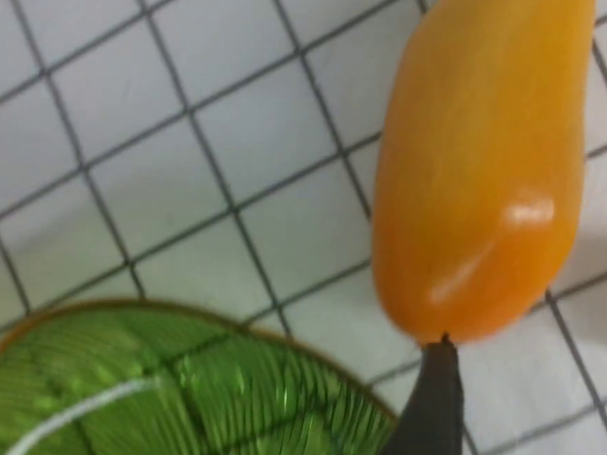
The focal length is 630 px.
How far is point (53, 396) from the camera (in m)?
0.241
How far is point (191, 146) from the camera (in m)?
0.254
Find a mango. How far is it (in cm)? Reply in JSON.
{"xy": [478, 176], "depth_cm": 17.7}
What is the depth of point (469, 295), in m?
0.183
